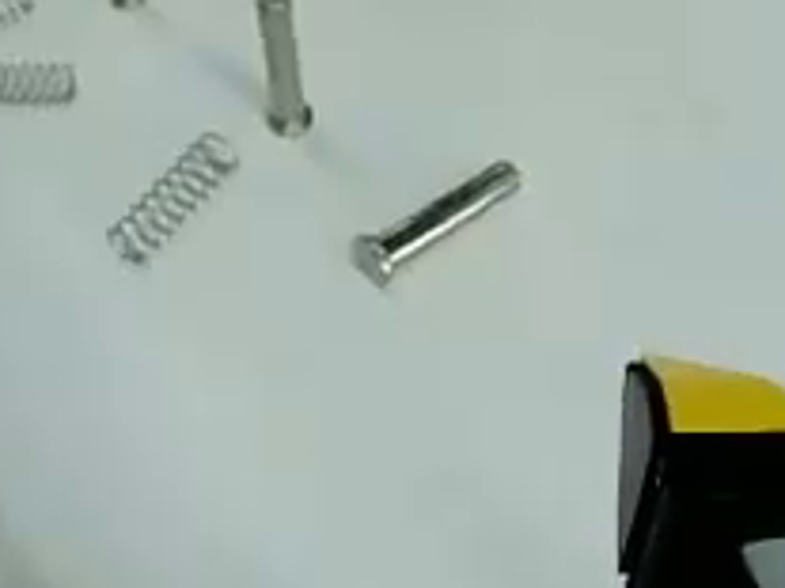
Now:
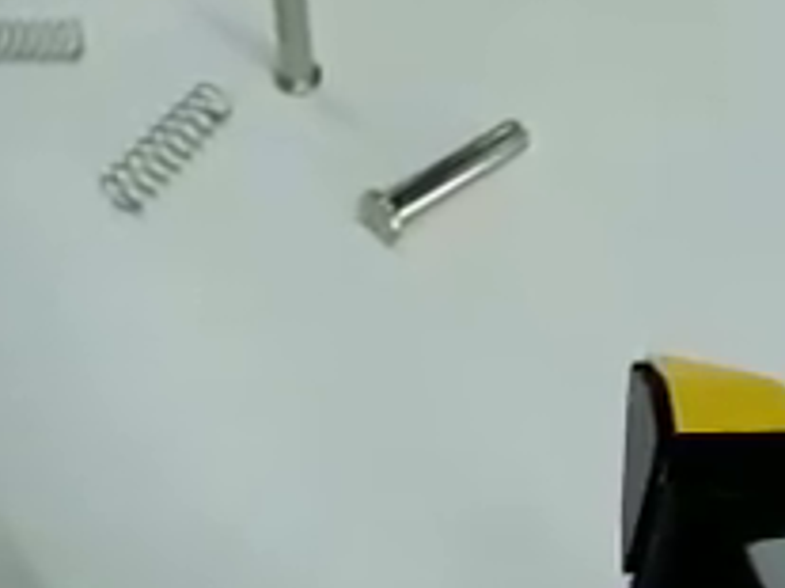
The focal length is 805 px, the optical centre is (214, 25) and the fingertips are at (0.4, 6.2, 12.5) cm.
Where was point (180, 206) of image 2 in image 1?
[183, 257]
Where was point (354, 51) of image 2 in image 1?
[345, 93]
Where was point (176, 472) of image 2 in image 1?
[178, 511]
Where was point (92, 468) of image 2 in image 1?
[99, 505]
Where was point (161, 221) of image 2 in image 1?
[165, 272]
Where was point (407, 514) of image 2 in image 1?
[401, 547]
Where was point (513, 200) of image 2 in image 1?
[506, 239]
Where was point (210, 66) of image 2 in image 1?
[209, 112]
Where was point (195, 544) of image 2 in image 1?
[198, 577]
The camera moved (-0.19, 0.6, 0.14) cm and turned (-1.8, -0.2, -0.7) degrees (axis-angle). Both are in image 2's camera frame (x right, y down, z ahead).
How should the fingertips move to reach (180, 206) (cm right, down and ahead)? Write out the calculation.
Match in image 1: (183, 257)
Lens distortion: too large to triangulate
Depth: about 25.2 cm
Right of the camera = (x - centre x) * depth / focal length = (180 - 214) * 25.2 / 805 = -1.1 cm
Down from the camera = (y - centre y) * depth / focal length = (206 - 25) * 25.2 / 805 = 5.7 cm
From the fingertips = (right, down, depth) - fingertips = (-1.1, 5.7, 25.2) - (0.4, 6.2, 12.5) = (-1.5, -0.5, 12.7) cm
If I closed now, would that point be between the fingertips? no
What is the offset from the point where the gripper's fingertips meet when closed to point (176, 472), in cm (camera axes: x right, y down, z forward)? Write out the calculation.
Match in image 1: (178, 511)
Lens distortion: too large to triangulate
Depth: about 18.3 cm
Right of the camera: about -1.0 cm
Down from the camera: about 11.4 cm
From the fingertips = (right, down, depth) - fingertips = (-1.0, 11.4, 18.3) - (0.4, 6.2, 12.5) = (-1.4, 5.2, 5.8) cm
If I closed now, would that point be between the fingertips? no
